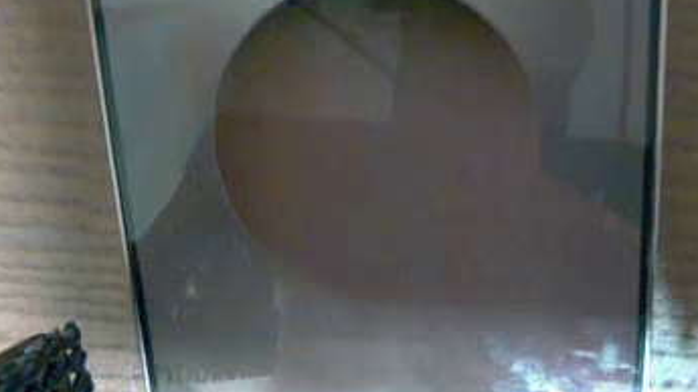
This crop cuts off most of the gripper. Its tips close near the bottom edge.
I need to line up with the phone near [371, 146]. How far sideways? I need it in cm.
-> 0.6 cm left
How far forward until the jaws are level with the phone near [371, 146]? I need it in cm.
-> 1.7 cm
